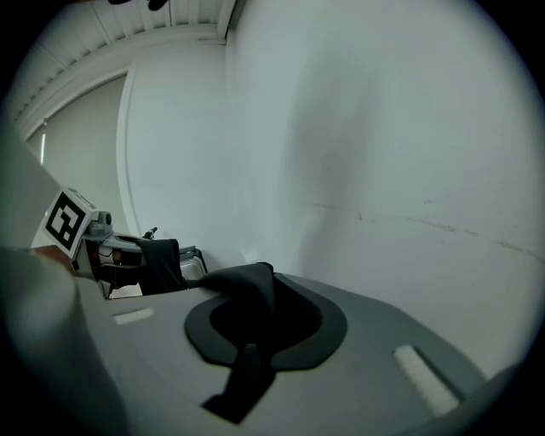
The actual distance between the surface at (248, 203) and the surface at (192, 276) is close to 0.700 m.
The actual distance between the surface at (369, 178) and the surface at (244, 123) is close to 0.807 m.
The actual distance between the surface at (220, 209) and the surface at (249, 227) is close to 0.300 m.
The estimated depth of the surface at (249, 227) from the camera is 1.089 m.
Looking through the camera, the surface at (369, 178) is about 0.199 m away.
